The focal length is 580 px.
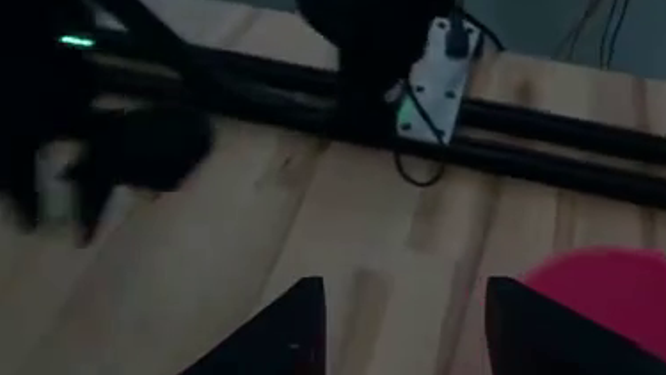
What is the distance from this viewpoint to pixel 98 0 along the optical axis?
1.660ft

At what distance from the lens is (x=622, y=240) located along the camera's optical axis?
46.2cm

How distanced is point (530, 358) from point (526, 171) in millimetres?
446

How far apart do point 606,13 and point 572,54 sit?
1.122 ft

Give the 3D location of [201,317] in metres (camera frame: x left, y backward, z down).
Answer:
(0.095, -0.422, 0.095)

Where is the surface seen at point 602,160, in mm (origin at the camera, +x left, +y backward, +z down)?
(-247, -516, -24)

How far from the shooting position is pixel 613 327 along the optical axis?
34.2 cm

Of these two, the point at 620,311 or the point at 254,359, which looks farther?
the point at 620,311

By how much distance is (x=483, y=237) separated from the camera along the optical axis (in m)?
0.466

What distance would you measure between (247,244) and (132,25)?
0.734 feet

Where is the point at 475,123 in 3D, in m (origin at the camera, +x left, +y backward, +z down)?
(-0.133, -0.536, -0.059)

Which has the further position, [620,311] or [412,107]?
[412,107]

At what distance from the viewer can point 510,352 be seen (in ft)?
0.292

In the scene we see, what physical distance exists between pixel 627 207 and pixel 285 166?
0.988 feet

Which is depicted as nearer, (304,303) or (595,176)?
(304,303)

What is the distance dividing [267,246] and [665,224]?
332mm

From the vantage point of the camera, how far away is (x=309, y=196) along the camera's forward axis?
19.57 inches

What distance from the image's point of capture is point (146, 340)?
411 millimetres

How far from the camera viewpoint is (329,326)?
41.6cm

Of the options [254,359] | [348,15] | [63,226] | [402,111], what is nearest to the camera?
[254,359]

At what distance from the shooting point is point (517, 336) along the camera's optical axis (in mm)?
86

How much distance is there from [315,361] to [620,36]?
2274mm

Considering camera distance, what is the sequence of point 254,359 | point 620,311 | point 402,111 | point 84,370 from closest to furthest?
1. point 254,359
2. point 620,311
3. point 84,370
4. point 402,111
